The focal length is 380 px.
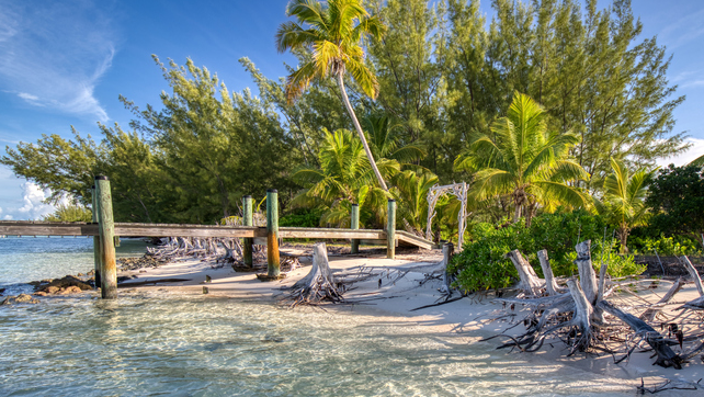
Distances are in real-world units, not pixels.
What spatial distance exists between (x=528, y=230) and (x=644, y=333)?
3.06 metres

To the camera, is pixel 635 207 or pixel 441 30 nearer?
pixel 635 207

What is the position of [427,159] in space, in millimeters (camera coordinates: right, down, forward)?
(4284, -2181, 21577)

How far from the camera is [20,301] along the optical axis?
7.70 meters

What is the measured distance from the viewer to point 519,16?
18.9 metres

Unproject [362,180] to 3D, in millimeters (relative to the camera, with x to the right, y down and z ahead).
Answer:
(453, -712, 15475)

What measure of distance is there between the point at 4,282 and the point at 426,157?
16977 mm

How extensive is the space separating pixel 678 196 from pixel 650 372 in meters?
9.78

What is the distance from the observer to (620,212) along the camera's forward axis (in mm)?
11678

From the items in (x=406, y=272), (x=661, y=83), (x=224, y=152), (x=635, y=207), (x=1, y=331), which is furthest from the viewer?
(x=224, y=152)

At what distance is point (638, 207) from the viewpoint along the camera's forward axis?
11789mm

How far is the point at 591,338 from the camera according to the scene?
146 inches

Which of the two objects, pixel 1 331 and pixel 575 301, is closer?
pixel 575 301

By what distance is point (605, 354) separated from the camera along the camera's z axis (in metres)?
3.79

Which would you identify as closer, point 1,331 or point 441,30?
point 1,331

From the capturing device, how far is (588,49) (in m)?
18.3

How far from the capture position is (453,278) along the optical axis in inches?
258

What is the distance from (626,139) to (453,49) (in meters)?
9.59

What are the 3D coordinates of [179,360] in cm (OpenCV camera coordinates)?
(-187, 176, 424)

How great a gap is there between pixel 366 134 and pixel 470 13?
8195 millimetres

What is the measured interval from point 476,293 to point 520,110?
8.60m

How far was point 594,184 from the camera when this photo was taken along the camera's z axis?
15.6 meters

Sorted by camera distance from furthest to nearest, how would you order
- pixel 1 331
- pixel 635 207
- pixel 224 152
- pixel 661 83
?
1. pixel 224 152
2. pixel 661 83
3. pixel 635 207
4. pixel 1 331
